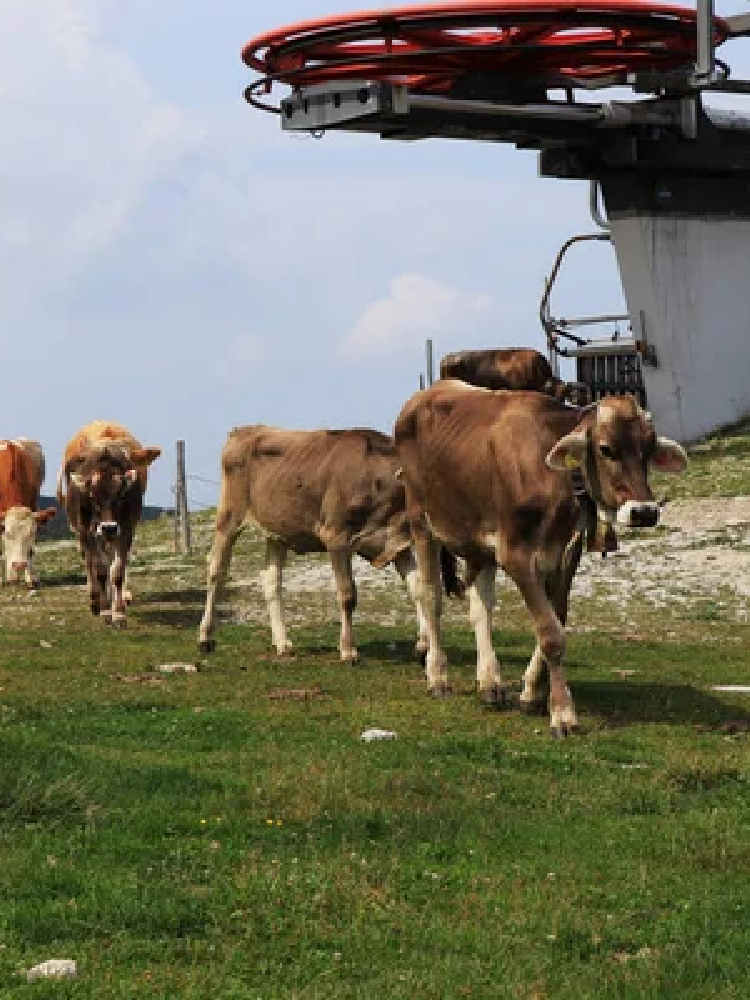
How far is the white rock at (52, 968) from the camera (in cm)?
778.7
